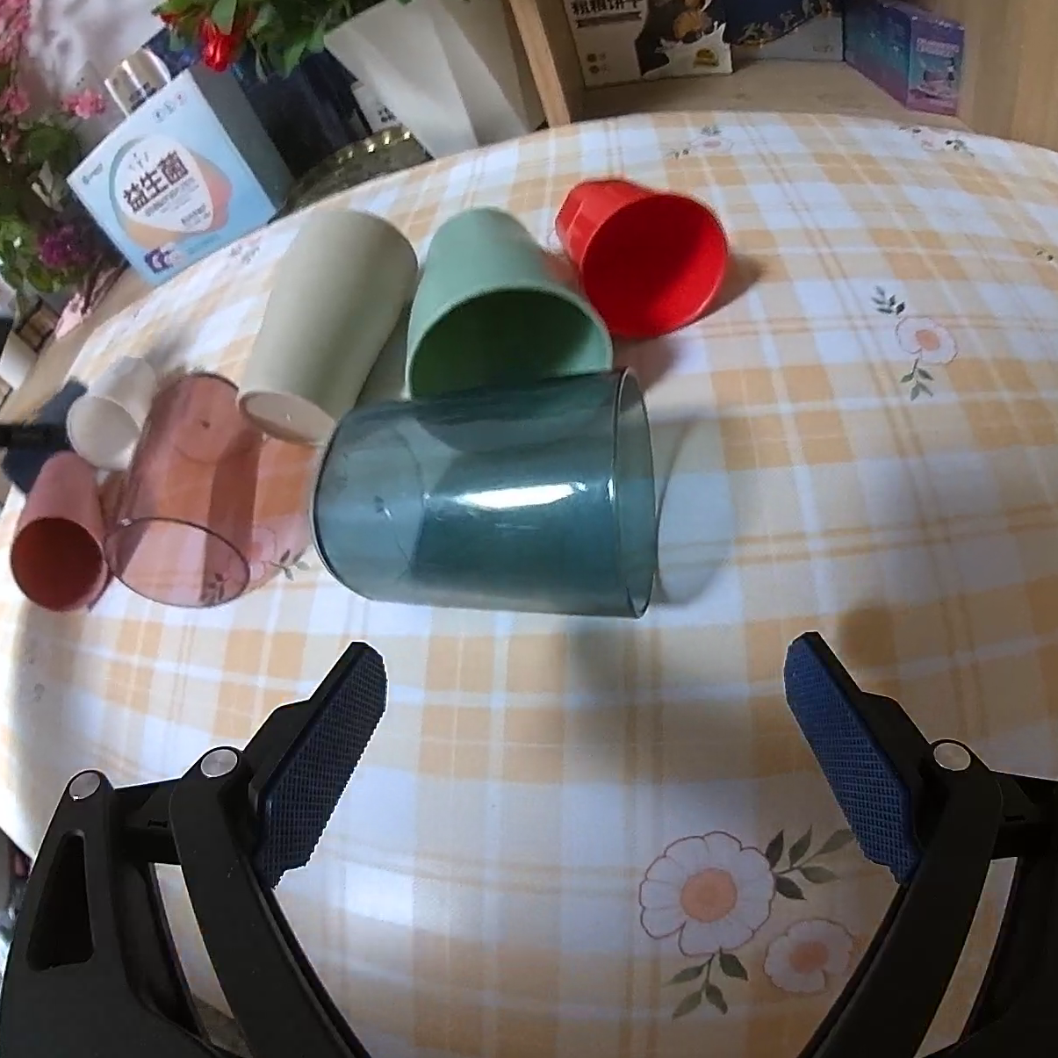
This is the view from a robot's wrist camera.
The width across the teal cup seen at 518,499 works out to 6 centimetres.
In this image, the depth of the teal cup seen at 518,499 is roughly 13 centimetres.
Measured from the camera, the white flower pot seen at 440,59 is 32 centimetres away.
